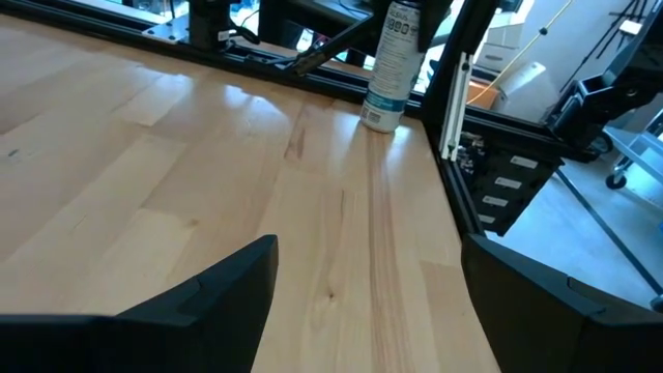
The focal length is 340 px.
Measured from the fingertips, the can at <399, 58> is 14 inches away.
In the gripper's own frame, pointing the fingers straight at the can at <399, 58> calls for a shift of 3 inches right and 3 inches up.
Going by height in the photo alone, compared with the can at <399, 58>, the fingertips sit lower.
